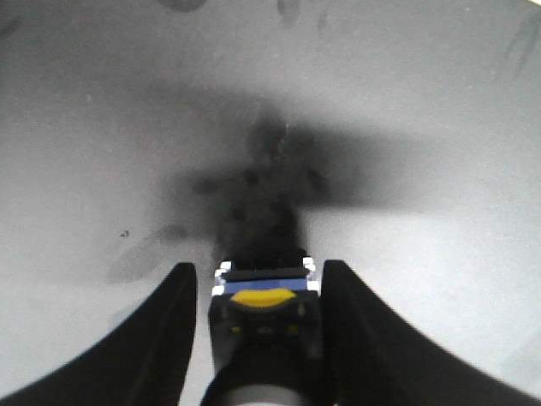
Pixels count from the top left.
I'd like to know which is nearer the camera: pixel (x=339, y=373) or the spot at (x=263, y=298). Reply in plain English. Pixel (x=339, y=373) is nearer the lens.
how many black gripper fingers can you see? there are two black gripper fingers.
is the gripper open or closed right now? the gripper is open.
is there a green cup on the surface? no, there isn't one
